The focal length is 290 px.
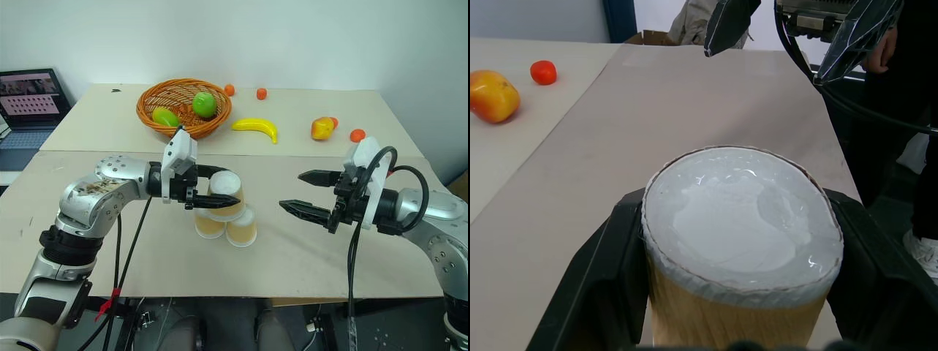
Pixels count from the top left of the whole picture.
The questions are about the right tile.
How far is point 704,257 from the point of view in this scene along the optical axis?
0.203 ft

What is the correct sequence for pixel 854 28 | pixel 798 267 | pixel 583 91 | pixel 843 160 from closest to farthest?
pixel 798 267 → pixel 854 28 → pixel 843 160 → pixel 583 91

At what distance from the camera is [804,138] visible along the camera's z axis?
0.373 meters

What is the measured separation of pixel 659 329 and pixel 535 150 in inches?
14.22

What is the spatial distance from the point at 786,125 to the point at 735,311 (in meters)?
0.364

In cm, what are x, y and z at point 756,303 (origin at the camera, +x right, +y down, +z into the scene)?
(1.1, 2.6, 5.9)

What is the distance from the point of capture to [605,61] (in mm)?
581

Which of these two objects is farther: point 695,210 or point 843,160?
point 843,160

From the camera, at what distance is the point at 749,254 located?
63 millimetres

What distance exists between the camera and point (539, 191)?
0.313m

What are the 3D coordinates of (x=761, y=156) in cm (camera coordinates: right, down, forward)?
(1.7, -0.6, 8.4)

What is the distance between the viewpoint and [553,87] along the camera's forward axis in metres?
0.496

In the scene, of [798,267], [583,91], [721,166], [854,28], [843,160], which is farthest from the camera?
[583,91]

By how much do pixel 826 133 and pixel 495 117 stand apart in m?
0.452

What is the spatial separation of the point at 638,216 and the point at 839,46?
0.094 meters

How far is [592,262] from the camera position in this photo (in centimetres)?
6.2

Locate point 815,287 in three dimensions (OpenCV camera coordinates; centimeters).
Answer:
(2.3, 2.3, 5.9)

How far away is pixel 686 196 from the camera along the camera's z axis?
0.074 meters

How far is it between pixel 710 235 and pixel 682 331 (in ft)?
0.088

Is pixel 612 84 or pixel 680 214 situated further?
pixel 612 84

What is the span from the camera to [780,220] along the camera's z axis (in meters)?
0.069

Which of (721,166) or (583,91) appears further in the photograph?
(583,91)
